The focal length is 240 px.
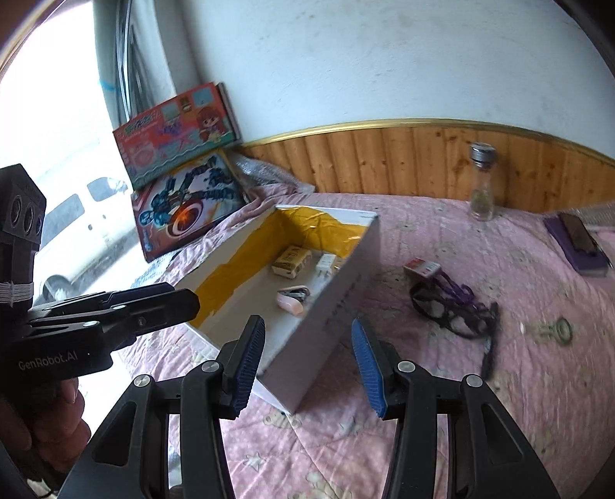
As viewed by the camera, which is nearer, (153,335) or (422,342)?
(422,342)

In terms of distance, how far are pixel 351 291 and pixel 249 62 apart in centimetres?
85.8

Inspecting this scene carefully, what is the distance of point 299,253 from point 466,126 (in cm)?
53.2

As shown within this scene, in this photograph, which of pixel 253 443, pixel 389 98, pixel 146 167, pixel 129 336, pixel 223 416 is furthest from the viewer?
pixel 146 167

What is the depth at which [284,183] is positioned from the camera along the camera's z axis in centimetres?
87.3

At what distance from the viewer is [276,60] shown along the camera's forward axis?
0.606 meters

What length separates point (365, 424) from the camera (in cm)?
21.3

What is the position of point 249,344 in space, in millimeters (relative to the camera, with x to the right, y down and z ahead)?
(-25, 40, 94)

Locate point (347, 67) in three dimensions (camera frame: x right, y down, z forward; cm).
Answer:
(11.3, -51.8, 52.5)

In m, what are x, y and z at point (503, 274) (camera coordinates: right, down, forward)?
(0.360, 0.040, 0.326)

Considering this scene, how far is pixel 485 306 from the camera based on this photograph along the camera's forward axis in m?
0.283

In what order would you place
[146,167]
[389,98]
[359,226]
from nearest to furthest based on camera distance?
[359,226] → [389,98] → [146,167]

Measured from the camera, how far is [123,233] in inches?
139.20

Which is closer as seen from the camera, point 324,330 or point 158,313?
point 158,313

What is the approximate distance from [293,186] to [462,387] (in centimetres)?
86.5

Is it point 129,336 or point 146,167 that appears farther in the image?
point 146,167

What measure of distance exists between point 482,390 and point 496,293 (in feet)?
1.165

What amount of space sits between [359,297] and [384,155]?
0.476 meters

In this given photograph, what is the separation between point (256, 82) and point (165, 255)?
2.270 feet

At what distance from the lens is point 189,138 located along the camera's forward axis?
0.794 metres

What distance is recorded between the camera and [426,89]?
17.81 inches

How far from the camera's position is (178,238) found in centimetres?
73.9

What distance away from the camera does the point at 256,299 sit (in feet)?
1.435
